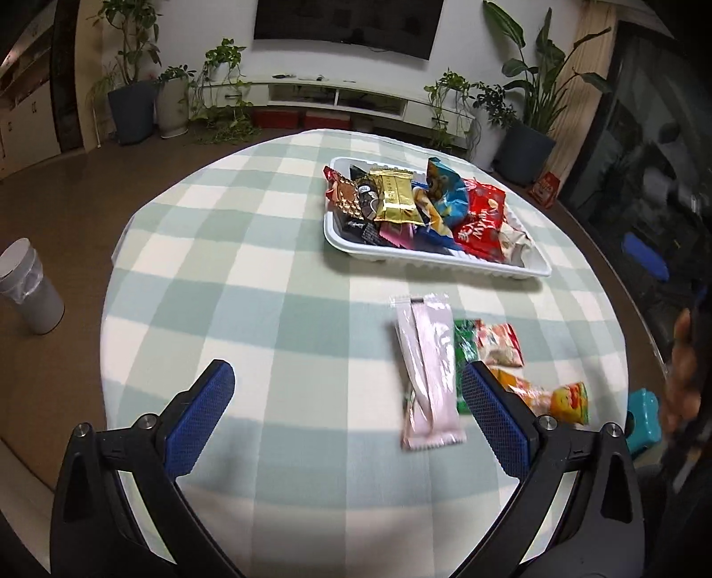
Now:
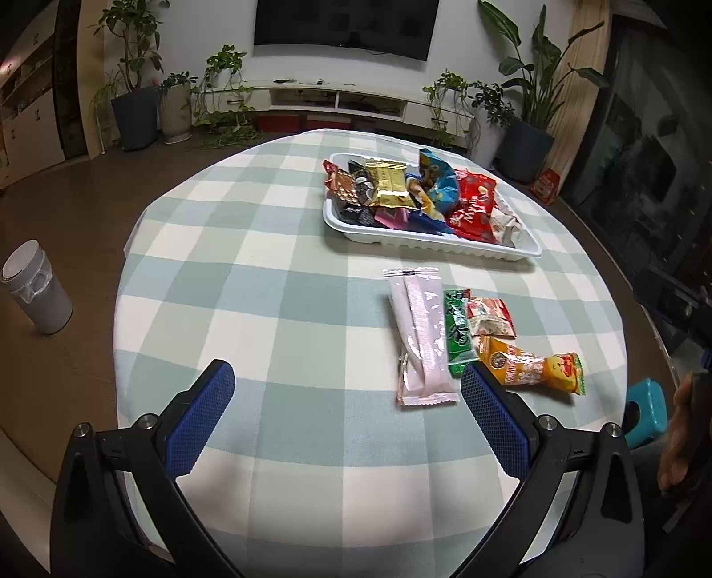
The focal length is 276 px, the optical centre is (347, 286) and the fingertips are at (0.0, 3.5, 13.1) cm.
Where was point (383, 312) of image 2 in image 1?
[387, 343]
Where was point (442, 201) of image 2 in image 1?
[451, 216]
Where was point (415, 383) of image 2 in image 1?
[422, 425]
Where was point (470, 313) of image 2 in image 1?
[480, 344]
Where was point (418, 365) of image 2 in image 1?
[425, 406]
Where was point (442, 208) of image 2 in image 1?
[450, 222]
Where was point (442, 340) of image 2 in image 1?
[450, 377]
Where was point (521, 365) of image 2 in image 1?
[529, 399]
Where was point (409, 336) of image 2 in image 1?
[417, 373]
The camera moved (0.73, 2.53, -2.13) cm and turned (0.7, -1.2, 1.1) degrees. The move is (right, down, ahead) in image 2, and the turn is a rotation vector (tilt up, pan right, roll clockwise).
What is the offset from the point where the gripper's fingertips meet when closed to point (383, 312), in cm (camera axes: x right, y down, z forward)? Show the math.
In image 1: (387, 343)
Lens distortion: small
Corrected for the turn = (387, 343) rotated by (-0.7, 1.2, -1.1) degrees = (394, 346)
Parallax in y = 346 − 312 = 34 px
Pixels from centre = 346 − 286 = 60 px
Depth = (focal length × move down − pixels from centre × move ahead) / parallax = (276 × 2.53 − 60 × (-2.13)) / 34 = (698.28 − (-127.8)) / 34 = 826.08 / 34 = 24.3 cm
Right of the camera = (x − centre x) × depth / focal length = (383 − 347) × 24.3 / 276 = 3.2 cm
Down from the camera = (y − centre y) × depth / focal length = (312 − 286) × 24.3 / 276 = 2.3 cm
From the fingertips = (right, down, depth) − fingertips = (3.2, 2.3, 24.3) − (0.0, 3.5, 13.1) = (3.2, -1.2, 11.2) cm
Would closing now pinch that exact spot? no
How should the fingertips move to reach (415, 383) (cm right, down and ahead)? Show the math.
In image 1: (422, 425)
Lens distortion: too large to triangulate
Estimated depth ≈ 18.6 cm
Right of the camera ≈ 4.9 cm
Down from the camera ≈ 7.0 cm
From the fingertips = (right, down, depth) − fingertips = (4.9, 7.0, 18.6) − (0.0, 3.5, 13.1) = (4.9, 3.5, 5.5) cm
Would closing now pinch that exact spot? no
